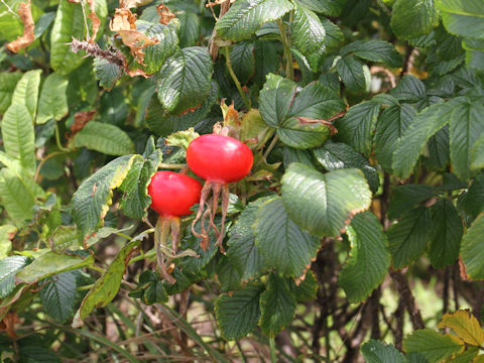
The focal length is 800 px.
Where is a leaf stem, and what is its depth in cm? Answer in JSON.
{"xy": [235, 79], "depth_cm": 35.1}
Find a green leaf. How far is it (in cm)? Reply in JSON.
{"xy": [324, 198], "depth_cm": 26.9}
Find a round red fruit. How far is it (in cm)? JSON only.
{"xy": [219, 158], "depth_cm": 29.5}
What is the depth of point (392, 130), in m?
0.321
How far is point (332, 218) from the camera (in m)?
0.265
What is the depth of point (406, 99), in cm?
33.5
